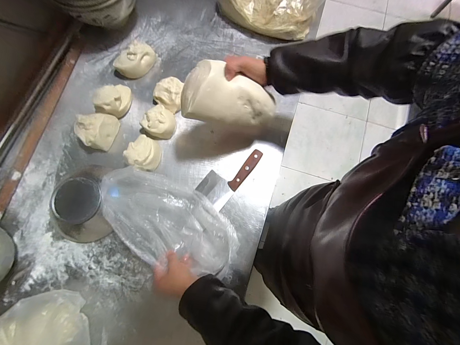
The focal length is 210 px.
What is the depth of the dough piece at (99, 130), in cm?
56.1
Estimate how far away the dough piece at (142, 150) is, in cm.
55.3
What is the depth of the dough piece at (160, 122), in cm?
57.6
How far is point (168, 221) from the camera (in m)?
0.471
